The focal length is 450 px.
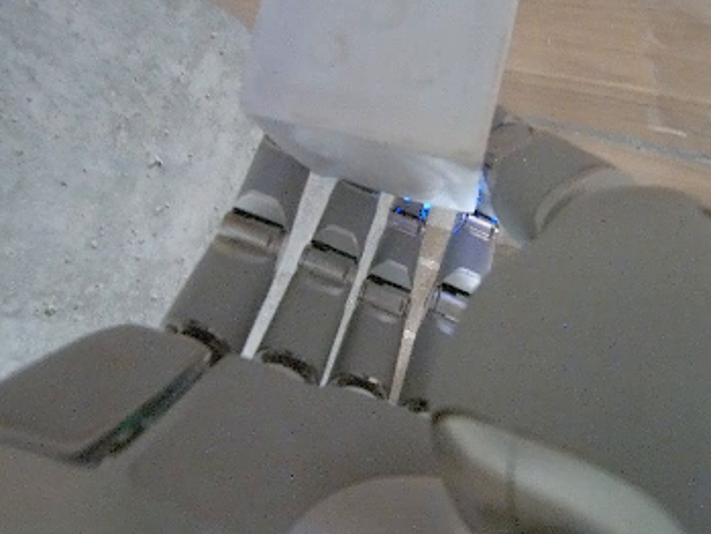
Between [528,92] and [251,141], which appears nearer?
[528,92]

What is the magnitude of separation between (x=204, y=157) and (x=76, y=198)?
110mm

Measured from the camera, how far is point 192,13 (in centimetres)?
39.8

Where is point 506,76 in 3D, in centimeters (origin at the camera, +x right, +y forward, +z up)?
(9.4, 27.4, 10.8)

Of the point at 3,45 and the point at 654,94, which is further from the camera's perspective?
the point at 3,45

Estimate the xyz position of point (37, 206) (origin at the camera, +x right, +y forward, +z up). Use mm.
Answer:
(-237, 371, 41)

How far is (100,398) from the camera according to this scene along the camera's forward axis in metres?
0.067

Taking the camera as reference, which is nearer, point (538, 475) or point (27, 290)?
point (538, 475)

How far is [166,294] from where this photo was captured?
473 millimetres

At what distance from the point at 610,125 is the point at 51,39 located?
0.385 m

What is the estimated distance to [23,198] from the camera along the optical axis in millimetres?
364

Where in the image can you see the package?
(392,31)

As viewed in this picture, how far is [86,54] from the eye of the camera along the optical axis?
36.0 cm

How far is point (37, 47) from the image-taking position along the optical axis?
1.112 ft

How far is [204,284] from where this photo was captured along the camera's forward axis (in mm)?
104

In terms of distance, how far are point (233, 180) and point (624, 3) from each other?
0.390 m

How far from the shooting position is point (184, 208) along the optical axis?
0.455 meters

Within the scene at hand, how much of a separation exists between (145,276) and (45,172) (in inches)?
4.59
